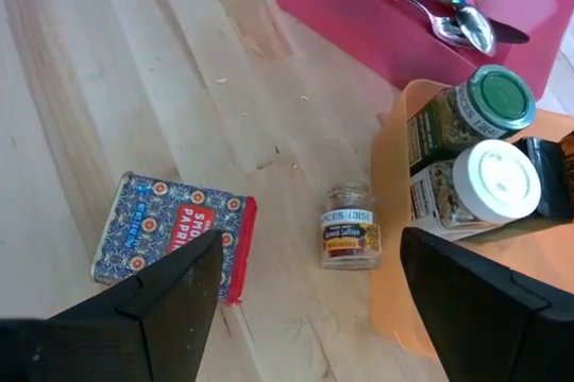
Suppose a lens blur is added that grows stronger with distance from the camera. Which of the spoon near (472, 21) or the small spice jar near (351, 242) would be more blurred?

the spoon

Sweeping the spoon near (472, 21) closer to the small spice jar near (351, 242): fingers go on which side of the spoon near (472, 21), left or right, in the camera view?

right

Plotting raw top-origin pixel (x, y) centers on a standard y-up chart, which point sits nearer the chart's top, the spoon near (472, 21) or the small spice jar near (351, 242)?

the small spice jar

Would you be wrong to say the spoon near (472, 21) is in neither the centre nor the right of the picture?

yes

